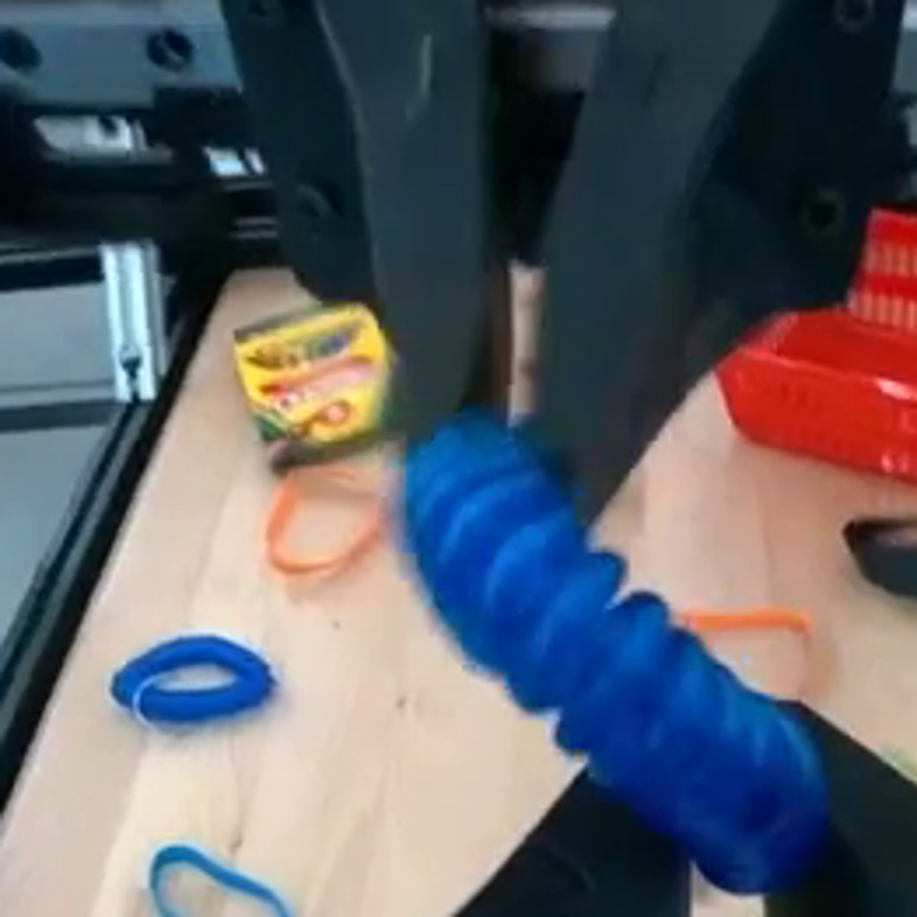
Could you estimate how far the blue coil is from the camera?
0.080 m
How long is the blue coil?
0.042 m
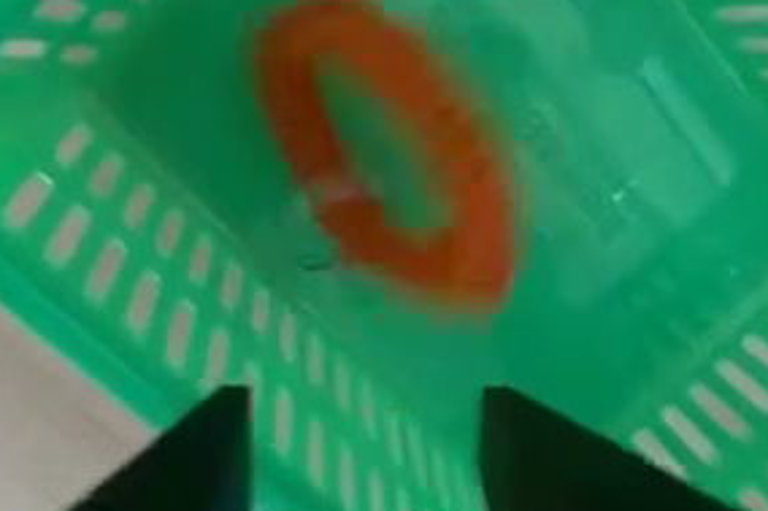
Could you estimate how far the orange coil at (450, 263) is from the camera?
0.167 m
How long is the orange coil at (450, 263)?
0.065 m
